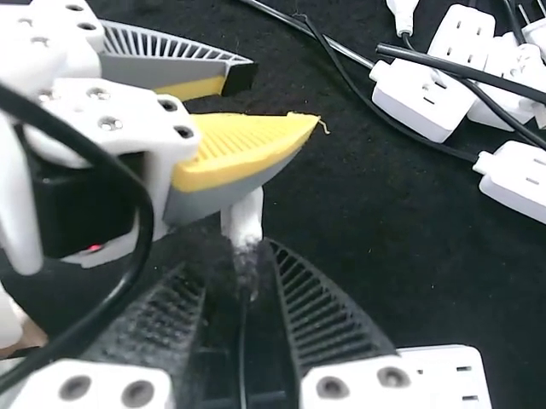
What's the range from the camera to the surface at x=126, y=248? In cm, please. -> 10.1 cm
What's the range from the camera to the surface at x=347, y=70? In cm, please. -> 23.5 cm
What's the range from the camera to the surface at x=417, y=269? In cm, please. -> 20.2 cm
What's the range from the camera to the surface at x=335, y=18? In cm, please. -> 24.6 cm
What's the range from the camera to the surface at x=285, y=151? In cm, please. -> 11.8 cm
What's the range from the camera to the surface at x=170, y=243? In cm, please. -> 20.7 cm
